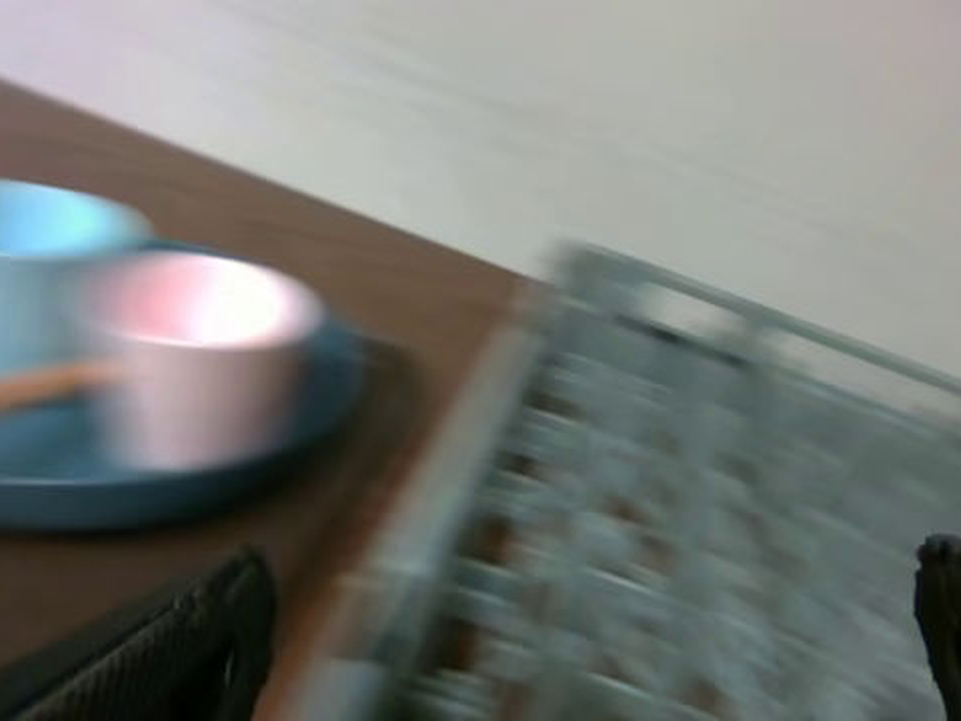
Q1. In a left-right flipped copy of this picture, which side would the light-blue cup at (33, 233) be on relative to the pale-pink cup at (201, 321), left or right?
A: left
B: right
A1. B: right

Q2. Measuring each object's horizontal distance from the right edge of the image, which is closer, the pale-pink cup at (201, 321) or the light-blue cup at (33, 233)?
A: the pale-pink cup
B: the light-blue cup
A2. A: the pale-pink cup

